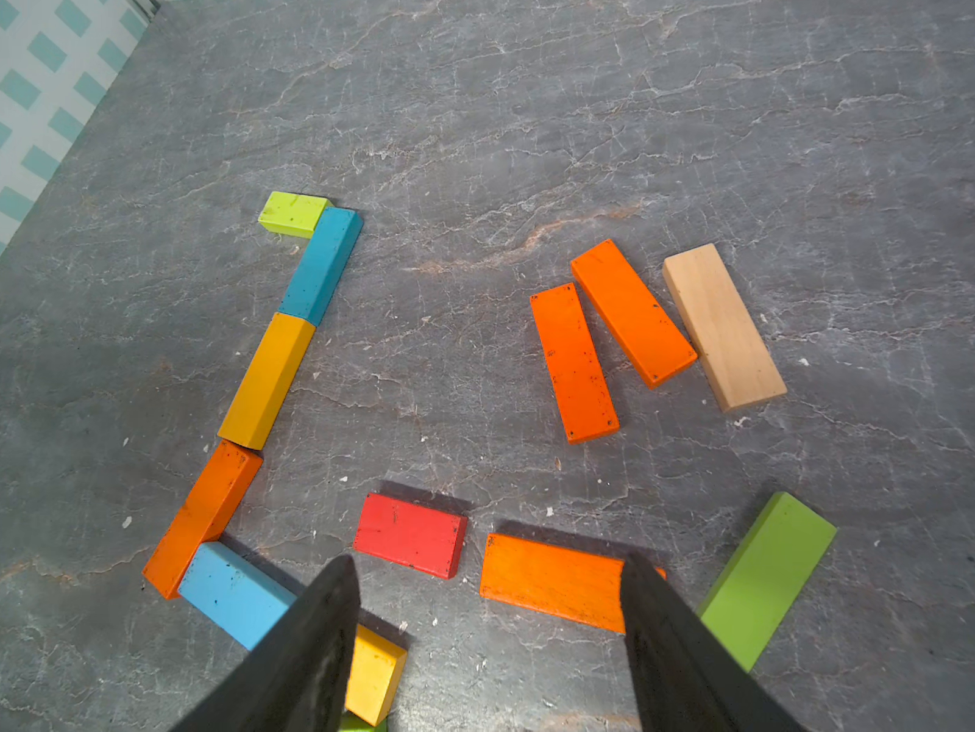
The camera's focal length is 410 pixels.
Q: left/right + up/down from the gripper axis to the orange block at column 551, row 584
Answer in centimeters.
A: The in-plane displacement from the gripper axis to the orange block at column 551, row 584 amounts to 3.0 centimeters to the right and 10.1 centimeters down.
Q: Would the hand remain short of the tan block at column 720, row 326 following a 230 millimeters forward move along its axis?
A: no
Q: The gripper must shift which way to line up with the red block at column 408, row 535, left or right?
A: left
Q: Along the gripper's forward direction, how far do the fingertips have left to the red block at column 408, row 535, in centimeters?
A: Around 10.2 centimeters to go.
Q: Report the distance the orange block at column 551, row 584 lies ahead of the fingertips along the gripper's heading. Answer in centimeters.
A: 7.5 centimeters more.
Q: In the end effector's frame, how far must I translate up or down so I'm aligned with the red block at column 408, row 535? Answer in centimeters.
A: For the arm to point straight at the red block at column 408, row 535, its up/down shift in the gripper frame is 10.0 centimeters down.
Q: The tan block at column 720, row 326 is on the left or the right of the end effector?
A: Right, no doubt.
